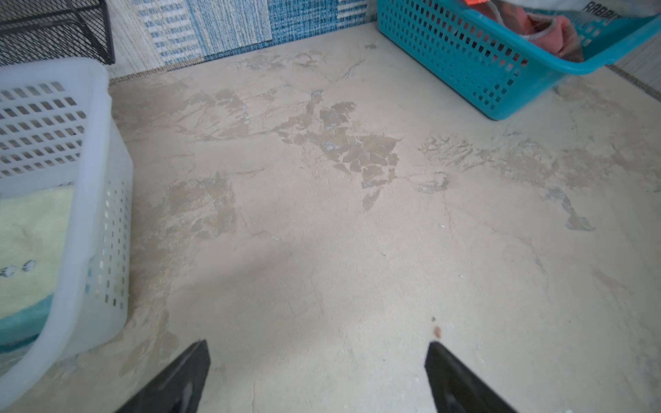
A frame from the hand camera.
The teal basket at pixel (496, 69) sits 0.372 m from the gripper's fingertips.
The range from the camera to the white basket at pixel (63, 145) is 0.256 m.
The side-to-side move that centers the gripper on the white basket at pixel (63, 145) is 0.278 m to the left.
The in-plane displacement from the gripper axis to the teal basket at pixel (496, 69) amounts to 0.236 m to the right and 0.094 m up.
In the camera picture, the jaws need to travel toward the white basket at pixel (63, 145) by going up.
